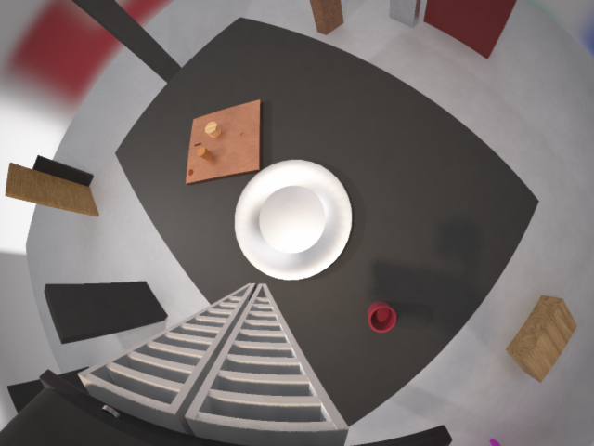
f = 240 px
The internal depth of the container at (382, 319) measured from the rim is 4.4 centimeters.
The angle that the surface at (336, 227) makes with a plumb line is 76 degrees.
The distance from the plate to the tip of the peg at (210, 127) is 2.2 centimeters.
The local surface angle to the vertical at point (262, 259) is 77 degrees.
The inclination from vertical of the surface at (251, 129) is 90 degrees.
